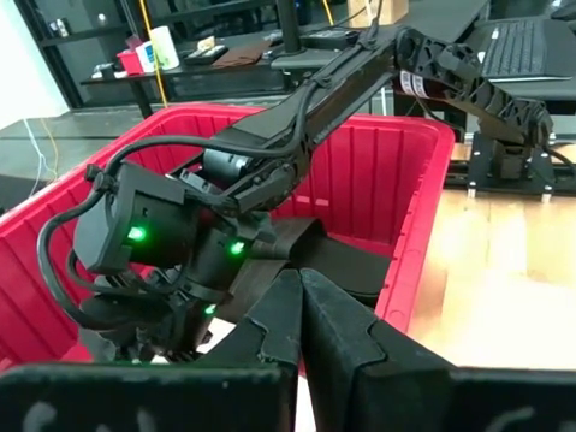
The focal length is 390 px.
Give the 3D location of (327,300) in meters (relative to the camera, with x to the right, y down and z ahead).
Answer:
(0.008, 0.018, 0.084)

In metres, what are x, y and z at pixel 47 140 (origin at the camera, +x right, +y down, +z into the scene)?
(-2.560, -0.807, 3.965)

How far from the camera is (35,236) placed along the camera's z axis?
44.0 centimetres

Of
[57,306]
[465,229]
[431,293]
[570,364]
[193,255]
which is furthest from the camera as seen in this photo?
[465,229]

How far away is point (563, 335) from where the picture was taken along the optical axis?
0.460 m

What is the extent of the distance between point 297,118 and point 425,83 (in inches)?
6.94

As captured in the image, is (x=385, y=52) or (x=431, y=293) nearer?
(x=385, y=52)

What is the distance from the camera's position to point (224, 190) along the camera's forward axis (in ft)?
1.053

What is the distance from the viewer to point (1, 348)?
16.61 inches

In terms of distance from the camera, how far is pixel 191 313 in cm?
31.4

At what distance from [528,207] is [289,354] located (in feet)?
2.324

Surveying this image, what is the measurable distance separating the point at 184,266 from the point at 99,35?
4886mm

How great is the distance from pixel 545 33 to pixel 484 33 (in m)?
0.155

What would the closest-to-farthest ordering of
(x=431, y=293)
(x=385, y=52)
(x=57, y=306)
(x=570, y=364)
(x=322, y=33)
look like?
(x=385, y=52)
(x=570, y=364)
(x=57, y=306)
(x=431, y=293)
(x=322, y=33)

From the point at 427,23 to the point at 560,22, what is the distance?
34.9cm

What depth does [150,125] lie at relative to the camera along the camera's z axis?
0.598m

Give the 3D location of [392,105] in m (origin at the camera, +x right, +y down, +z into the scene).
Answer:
(0.275, -0.293, 1.052)

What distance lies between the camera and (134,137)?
1.872 ft

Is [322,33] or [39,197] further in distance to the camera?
[322,33]

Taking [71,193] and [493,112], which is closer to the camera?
[71,193]

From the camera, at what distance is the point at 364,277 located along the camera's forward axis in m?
0.522

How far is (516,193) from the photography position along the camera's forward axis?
0.673 metres

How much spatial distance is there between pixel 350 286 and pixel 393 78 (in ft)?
0.844
